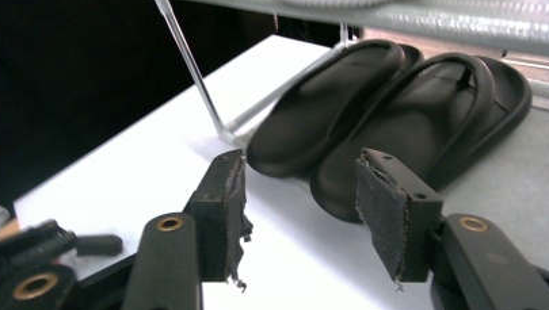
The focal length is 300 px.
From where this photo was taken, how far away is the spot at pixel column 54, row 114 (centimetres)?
102.1cm
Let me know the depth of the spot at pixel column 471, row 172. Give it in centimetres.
26.9cm
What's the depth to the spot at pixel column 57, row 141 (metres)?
1.060m
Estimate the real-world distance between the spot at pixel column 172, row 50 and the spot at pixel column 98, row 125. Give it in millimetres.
410mm
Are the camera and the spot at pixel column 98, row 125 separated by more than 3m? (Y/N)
N
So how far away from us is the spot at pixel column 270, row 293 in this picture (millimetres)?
241mm
